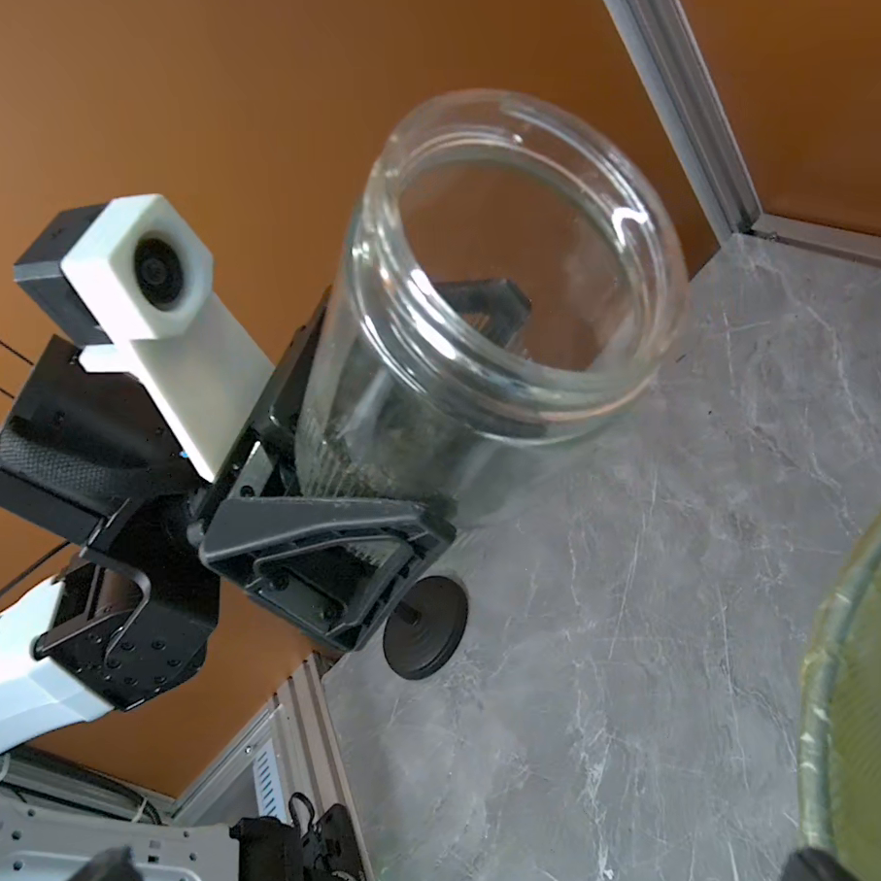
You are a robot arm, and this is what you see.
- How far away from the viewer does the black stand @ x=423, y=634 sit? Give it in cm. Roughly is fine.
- approximately 72 cm
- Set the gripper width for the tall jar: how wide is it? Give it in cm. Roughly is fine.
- approximately 7 cm
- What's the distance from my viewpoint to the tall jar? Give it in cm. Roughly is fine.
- approximately 14 cm
